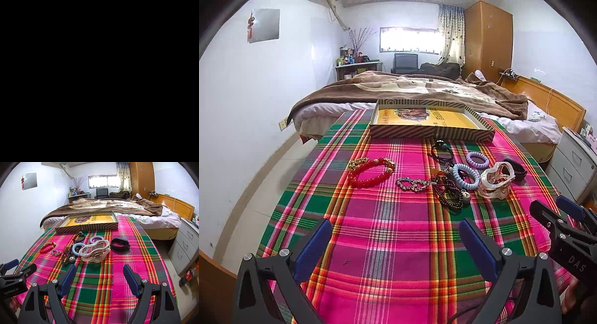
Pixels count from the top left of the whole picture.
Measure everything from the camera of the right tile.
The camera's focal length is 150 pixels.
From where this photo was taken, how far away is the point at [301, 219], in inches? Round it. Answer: ~7 inches
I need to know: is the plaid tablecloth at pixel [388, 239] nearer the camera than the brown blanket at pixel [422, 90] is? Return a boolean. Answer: true
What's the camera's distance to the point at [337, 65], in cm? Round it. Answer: ~197 centimetres
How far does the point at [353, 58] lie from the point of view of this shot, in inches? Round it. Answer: ~80 inches
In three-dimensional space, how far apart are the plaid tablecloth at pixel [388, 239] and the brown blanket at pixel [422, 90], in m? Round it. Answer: ~1.08 metres
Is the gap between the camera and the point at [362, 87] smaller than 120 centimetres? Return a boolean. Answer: true
